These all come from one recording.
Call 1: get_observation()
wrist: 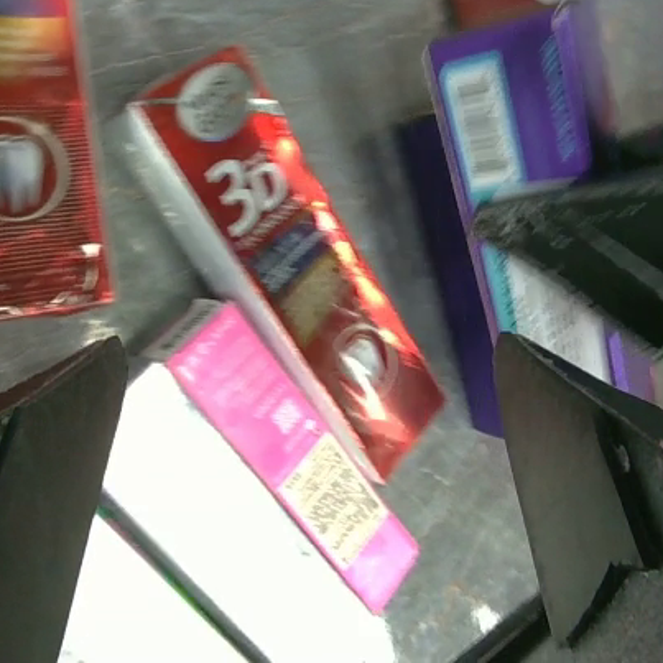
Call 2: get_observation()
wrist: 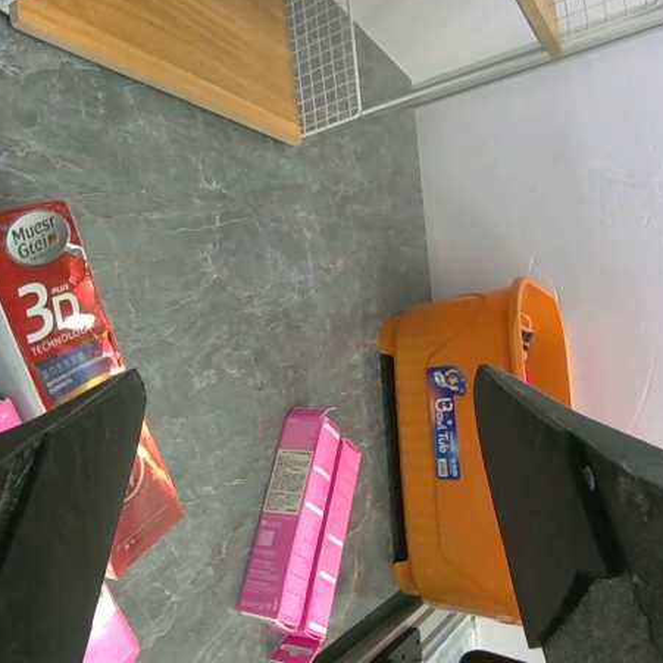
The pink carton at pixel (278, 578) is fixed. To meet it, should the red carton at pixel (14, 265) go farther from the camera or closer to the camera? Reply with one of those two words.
Farther

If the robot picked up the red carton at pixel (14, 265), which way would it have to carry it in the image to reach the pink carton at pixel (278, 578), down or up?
Down

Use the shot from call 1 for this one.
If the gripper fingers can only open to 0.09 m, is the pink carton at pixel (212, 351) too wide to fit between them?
Nope

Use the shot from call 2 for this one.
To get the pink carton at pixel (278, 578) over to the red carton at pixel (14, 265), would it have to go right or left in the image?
Left

